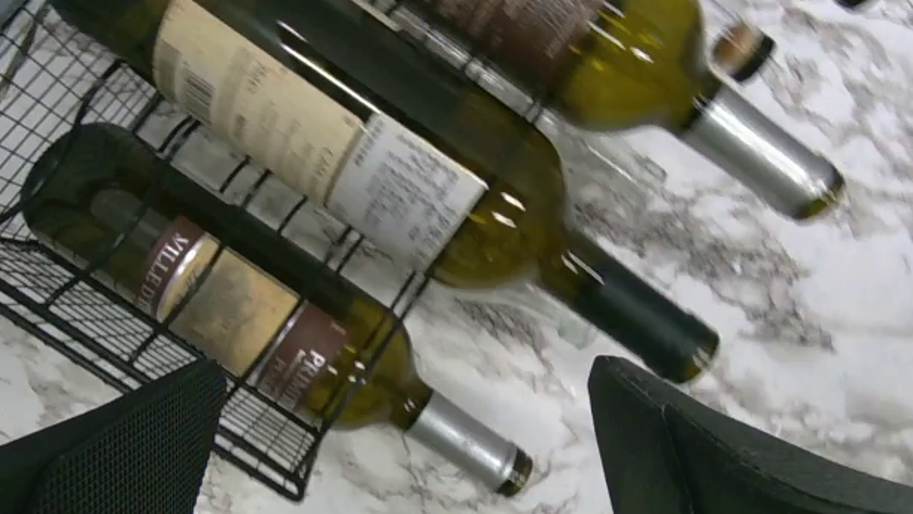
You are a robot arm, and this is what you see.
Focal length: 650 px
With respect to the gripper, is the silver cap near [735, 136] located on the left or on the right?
right
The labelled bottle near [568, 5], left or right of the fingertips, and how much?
0.058 m right
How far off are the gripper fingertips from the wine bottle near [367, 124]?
approx. 0.108 m
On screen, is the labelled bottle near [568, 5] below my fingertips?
no
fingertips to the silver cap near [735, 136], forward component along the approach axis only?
approx. 0.139 m
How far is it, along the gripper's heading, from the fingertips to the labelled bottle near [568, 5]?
approx. 0.153 m
